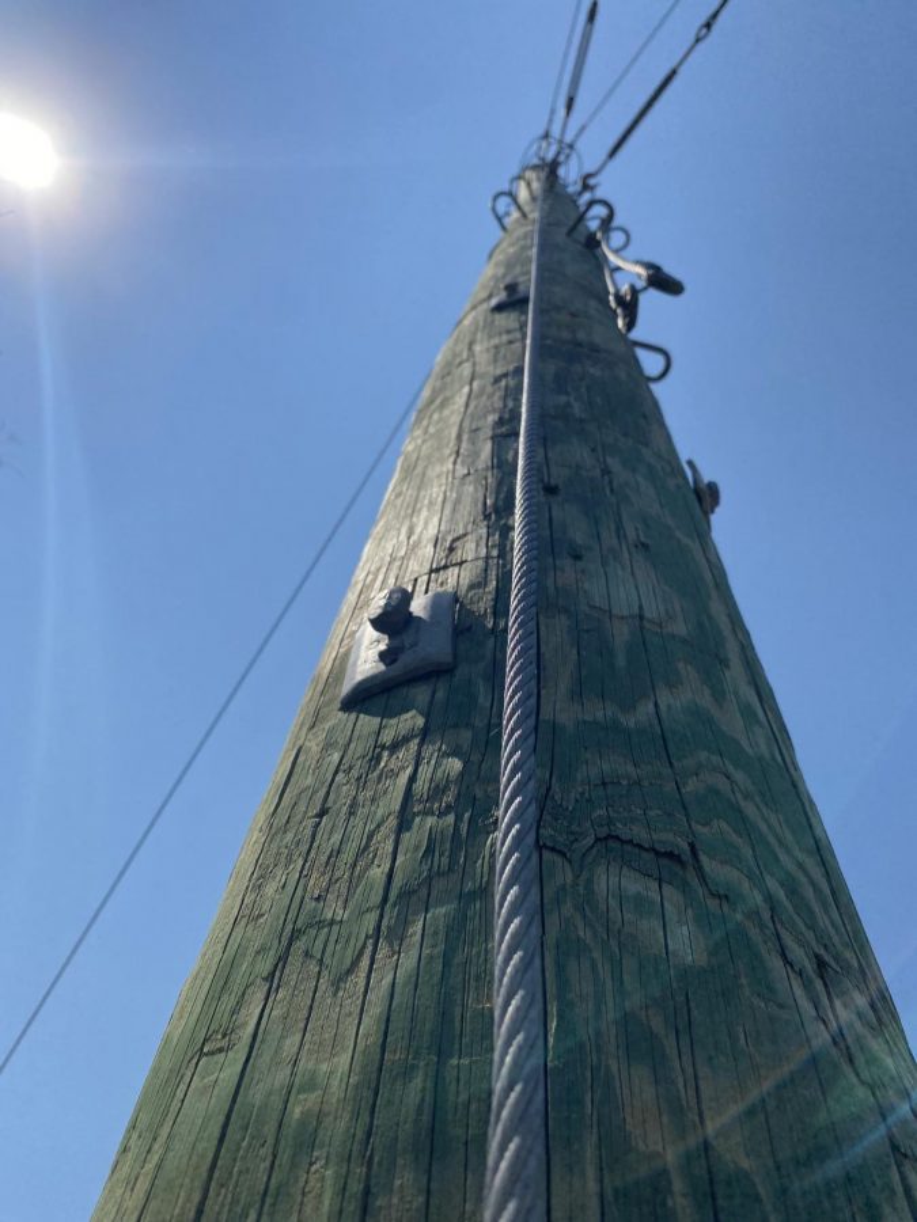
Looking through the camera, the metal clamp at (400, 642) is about eighty-five centimetres away.
